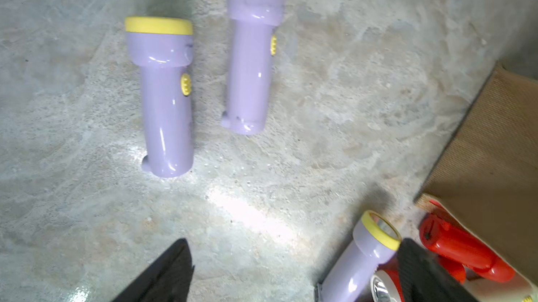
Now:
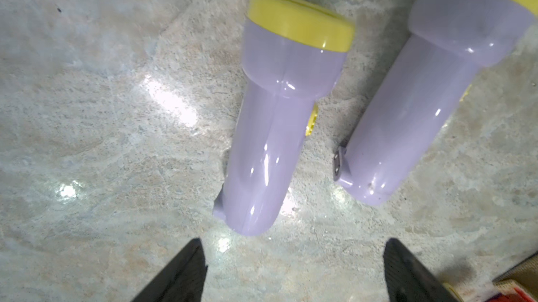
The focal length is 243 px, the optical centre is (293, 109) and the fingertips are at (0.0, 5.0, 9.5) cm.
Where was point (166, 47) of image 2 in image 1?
[95, 67]
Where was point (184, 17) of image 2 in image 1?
[102, 47]
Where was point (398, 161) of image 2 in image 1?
[248, 96]
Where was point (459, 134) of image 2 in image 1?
[313, 81]
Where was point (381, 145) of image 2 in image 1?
[235, 89]
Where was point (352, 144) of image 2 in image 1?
[227, 99]
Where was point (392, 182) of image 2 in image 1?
[252, 113]
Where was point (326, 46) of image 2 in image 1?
[172, 32]
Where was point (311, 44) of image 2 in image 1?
[163, 32]
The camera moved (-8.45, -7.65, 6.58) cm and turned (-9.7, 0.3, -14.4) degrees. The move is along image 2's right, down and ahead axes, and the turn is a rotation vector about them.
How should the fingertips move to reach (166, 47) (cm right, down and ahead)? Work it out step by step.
Same point in image 1: (95, 67)
Lens distortion: small
Without the rotation = (95, 67) rotated by (9.7, -0.3, 14.4) degrees = (103, -30)
Parallax in y = -30 - 47 = -77 px
Pixels from centre = -30 - 109 = -139 px
Depth = (focal length * move down - pixels from centre * move ahead) / parallax = (243 * (-7.65) - (-139) * 6.58) / (-77) = (-1858.95 - (-914.62)) / (-77) = -944.33 / (-77) = 12.3 cm
Right of the camera = (x - centre x) * depth / focal length = (166 - 293) * 12.3 / 243 = -6.4 cm
Down from the camera = (y - centre y) * depth / focal length = (47 - 109) * 12.3 / 243 = -3.1 cm
Offset = (right, down, depth) - fingertips = (-6.4, -3.1, 12.3) - (0.0, 5.0, 9.5) = (-6.4, -8.1, 2.8) cm
If I closed now, would that point be between the fingertips? no
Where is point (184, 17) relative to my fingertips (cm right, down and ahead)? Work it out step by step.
Same point in image 1: (102, 47)
Lens distortion: small
Without the rotation = (102, 47) rotated by (9.7, -0.3, 14.4) degrees = (113, -50)
Parallax in x = 113 - 184 = -71 px
Pixels from centre = 113 - 293 = -180 px
Depth = (focal length * move right - pixels from centre * move ahead) / parallax = (243 * (-8.45) - (-180) * 6.58) / (-71) = (-2053.35 - (-1184.4)) / (-71) = -868.95 / (-71) = 12.2 cm
Right of the camera: about -5.5 cm
Down from the camera: about -4.4 cm
Offset = (right, down, depth) - fingertips = (-5.5, -4.4, 12.2) - (0.0, 5.0, 9.5) = (-5.5, -9.4, 2.7) cm
If I closed now, would that point be between the fingertips? no
